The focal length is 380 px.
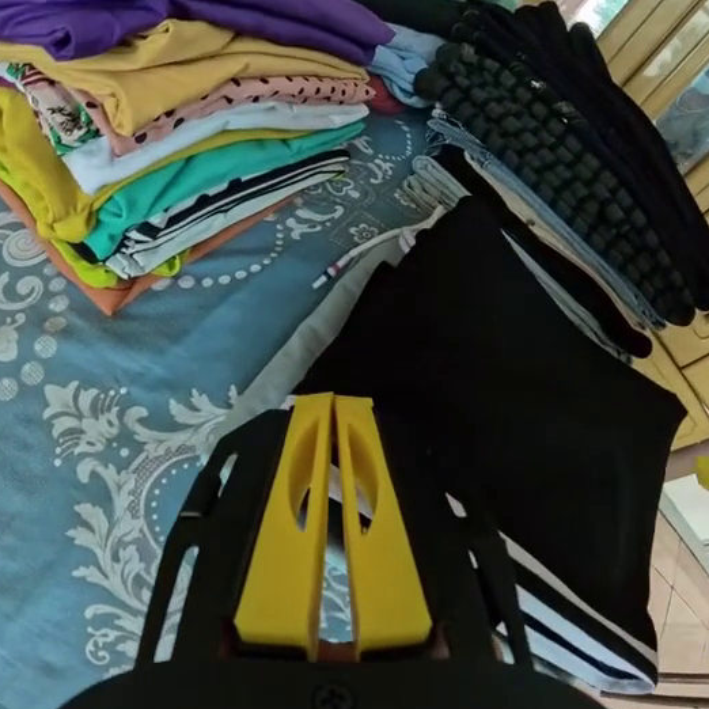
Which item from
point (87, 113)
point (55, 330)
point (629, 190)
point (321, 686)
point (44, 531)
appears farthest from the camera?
point (629, 190)

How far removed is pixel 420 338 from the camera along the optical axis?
1.010 ft

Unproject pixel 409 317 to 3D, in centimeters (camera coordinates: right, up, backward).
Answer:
(4.5, 3.1, -31.6)

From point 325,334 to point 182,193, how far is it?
162 millimetres

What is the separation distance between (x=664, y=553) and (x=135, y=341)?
7.579 ft

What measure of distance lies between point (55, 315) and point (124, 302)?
0.072 metres

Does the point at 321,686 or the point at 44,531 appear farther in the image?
the point at 44,531

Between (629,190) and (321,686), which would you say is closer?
(321,686)

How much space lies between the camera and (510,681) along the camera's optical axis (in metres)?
0.042

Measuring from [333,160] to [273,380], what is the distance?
1.035 feet

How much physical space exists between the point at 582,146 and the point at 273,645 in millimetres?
557

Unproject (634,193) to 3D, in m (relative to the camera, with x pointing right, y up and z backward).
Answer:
(0.347, 0.212, -0.389)

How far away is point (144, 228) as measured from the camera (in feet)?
0.891

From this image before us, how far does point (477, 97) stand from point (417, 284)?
336 millimetres

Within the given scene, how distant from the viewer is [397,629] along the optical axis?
56mm

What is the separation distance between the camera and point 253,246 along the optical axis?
41.9 centimetres

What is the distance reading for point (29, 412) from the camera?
0.831 feet

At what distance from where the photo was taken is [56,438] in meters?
0.254

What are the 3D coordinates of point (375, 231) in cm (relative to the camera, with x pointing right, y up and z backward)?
(2.9, 16.4, -50.1)

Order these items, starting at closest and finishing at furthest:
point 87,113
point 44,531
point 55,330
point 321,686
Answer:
point 321,686, point 87,113, point 44,531, point 55,330

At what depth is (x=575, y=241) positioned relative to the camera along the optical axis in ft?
1.547

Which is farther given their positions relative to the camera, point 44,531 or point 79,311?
point 79,311

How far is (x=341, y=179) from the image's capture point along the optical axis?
53.3 cm
